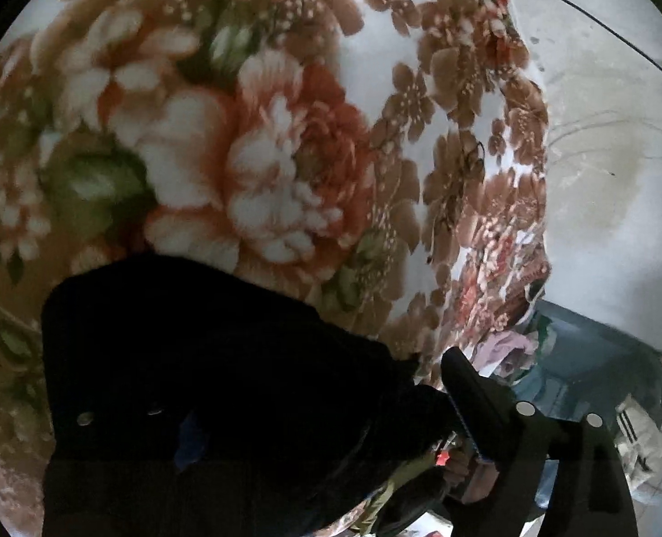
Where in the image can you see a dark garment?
(208, 378)

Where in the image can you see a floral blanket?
(254,161)

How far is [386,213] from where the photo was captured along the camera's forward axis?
0.26 meters

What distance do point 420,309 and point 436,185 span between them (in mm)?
181

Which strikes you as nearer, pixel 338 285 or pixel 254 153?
pixel 254 153

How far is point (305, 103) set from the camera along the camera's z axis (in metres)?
0.16

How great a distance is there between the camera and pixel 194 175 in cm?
12.8

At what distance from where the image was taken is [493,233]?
550mm

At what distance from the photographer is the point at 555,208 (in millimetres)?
607

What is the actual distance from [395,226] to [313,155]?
0.427 feet

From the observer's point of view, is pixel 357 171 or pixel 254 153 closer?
pixel 254 153

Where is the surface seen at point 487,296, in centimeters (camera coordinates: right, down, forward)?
(46.2, 8.0, 72.7)

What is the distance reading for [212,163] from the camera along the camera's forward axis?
0.13m

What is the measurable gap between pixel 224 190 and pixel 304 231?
0.222ft

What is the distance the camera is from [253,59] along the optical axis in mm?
121

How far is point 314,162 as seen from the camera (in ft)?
0.58

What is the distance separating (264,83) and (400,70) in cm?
14.4

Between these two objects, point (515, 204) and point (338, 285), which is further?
point (515, 204)

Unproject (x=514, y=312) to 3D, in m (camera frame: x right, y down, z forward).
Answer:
(0.787, 0.185, 0.992)
